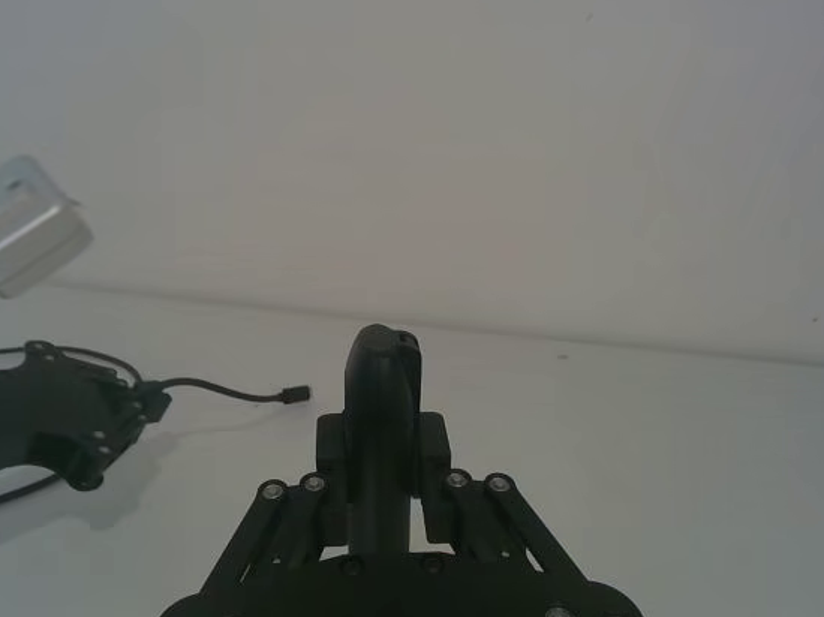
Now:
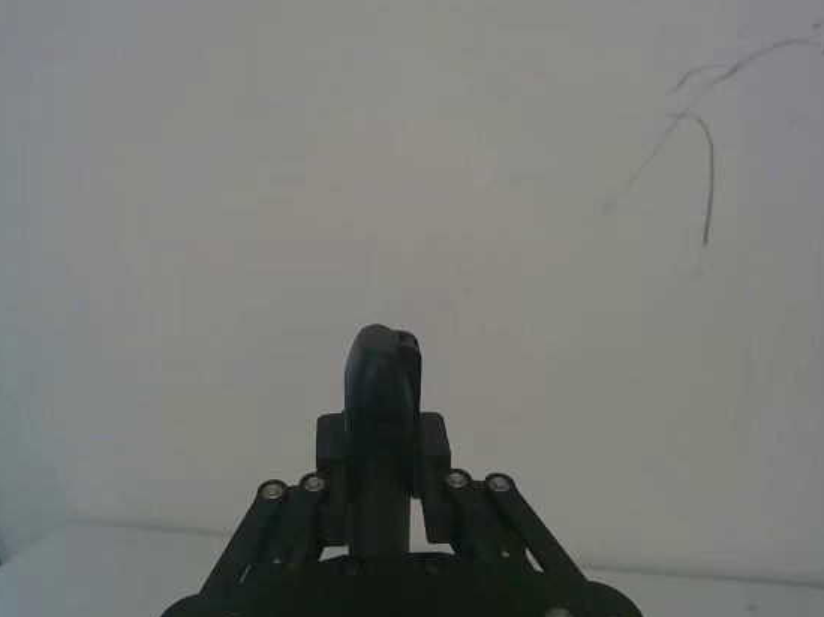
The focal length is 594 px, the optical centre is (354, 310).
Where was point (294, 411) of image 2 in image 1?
[134, 136]
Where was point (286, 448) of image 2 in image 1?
[122, 181]
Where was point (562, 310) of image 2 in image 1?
[445, 41]
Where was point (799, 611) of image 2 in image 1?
[598, 362]
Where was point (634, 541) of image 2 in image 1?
[470, 302]
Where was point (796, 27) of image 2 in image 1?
out of view
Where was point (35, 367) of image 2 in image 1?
out of view
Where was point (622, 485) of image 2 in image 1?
[469, 245]
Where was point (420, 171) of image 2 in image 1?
out of view
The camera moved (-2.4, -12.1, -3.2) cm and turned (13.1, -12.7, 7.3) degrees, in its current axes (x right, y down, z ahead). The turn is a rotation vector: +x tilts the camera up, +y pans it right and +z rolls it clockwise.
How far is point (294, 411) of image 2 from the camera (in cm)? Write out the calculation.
In image 1: (134, 136)
Lens distortion: small
Without the rotation = (134, 136) rotated by (-13.1, 12.7, -7.3) degrees = (269, 301)
Disparity in y = 301 − 411 = -110 px
Pixels from centre = 301 − 310 = -9 px
Depth = (focal length × move down − pixels from centre × move ahead) / disparity = (594 × (-12.1) − (-9) × (-3.2)) / (-110) = (-7187.4 − 28.8) / (-110) = -7216.2 / (-110) = 65.6 cm
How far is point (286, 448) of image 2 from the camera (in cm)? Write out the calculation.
In image 1: (122, 181)
Lens distortion: small
Without the rotation = (122, 181) rotated by (-13.1, 12.7, -7.3) degrees = (262, 342)
Disparity in y = 342 − 448 = -106 px
Pixels from centre = 342 − 310 = 32 px
Depth = (focal length × move down − pixels from centre × move ahead) / disparity = (594 × (-12.1) − 32 × (-3.2)) / (-106) = (-7187.4 − (-102.4)) / (-106) = -7085 / (-106) = 66.8 cm
